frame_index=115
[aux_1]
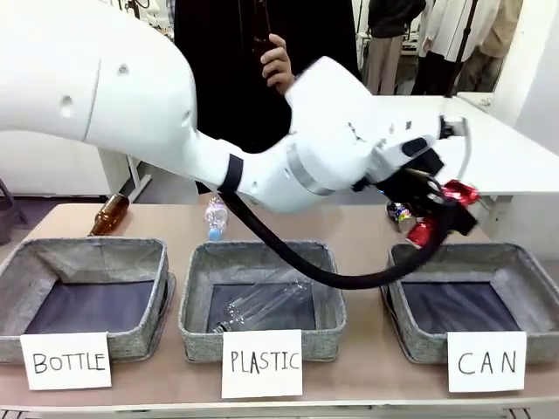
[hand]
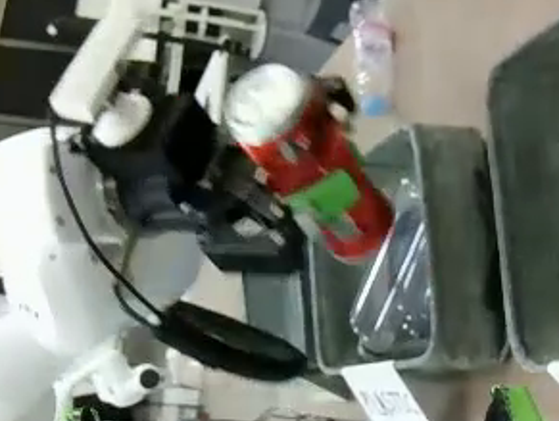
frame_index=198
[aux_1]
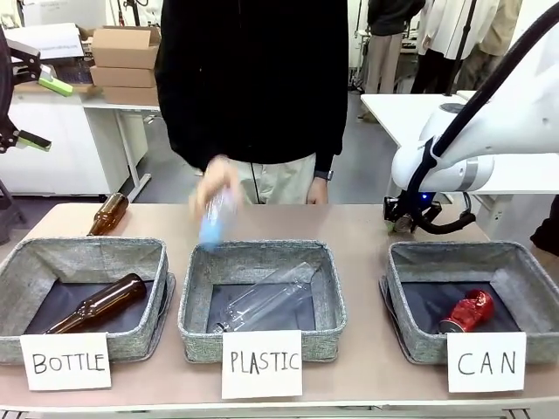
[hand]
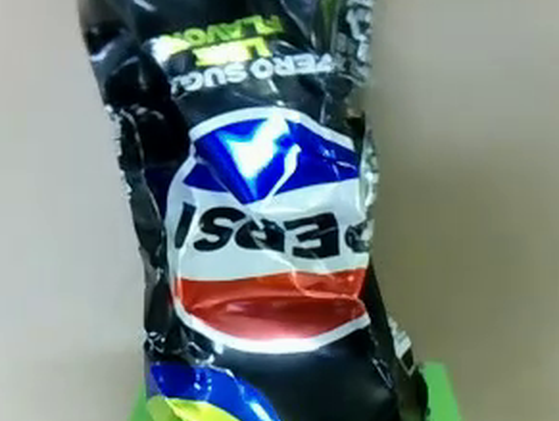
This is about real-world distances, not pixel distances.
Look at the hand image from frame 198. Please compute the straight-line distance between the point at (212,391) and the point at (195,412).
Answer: 5 mm.
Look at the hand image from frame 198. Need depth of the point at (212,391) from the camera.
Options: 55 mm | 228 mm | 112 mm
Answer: 112 mm
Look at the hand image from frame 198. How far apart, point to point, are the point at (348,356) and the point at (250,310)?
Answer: 18 mm.
